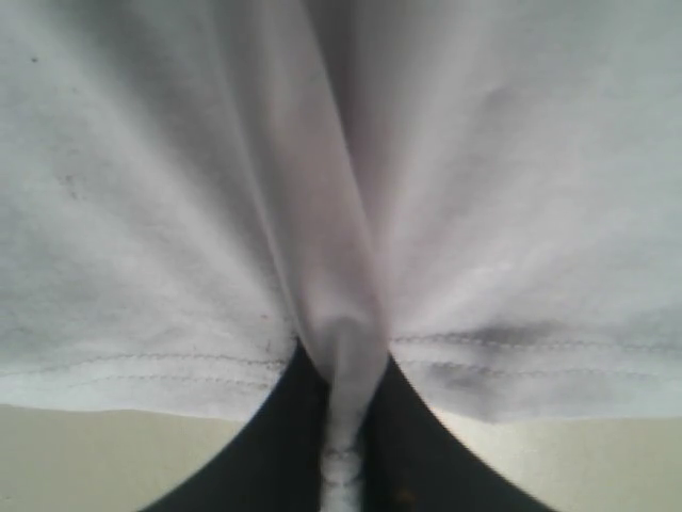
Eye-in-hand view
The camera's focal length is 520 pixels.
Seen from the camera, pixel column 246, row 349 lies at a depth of 0.12 meters.
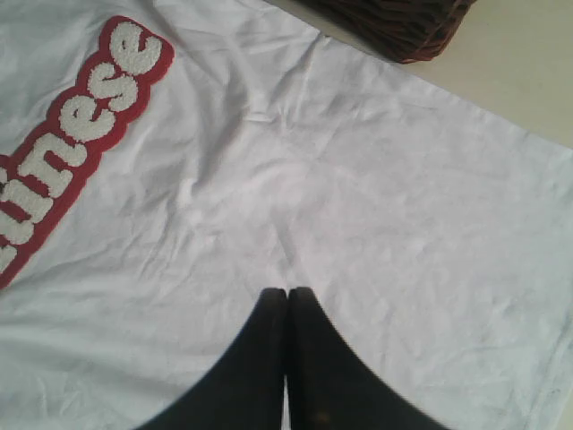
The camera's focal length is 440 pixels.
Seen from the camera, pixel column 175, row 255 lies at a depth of 0.35 meters.
